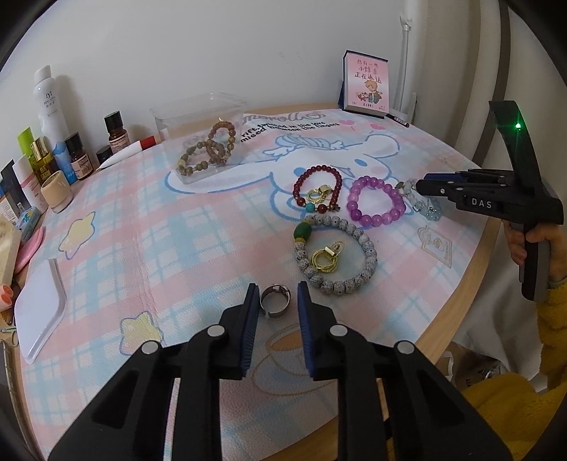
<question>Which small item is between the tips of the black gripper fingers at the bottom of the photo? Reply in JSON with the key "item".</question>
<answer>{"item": "silver ring"}</answer>
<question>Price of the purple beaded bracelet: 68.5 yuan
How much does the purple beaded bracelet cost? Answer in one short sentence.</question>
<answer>The purple beaded bracelet costs 68.5 yuan.</answer>
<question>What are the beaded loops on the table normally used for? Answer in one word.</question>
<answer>Adornment</answer>
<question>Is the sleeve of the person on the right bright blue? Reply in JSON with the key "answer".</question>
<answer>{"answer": "no"}</answer>
<question>Camera distance of the cartoon mat @ (x=177, y=227) in cm? No need to be exact. Use a full sentence.</question>
<answer>The cartoon mat @ (x=177, y=227) has a depth from the camera of 17 cm.</answer>
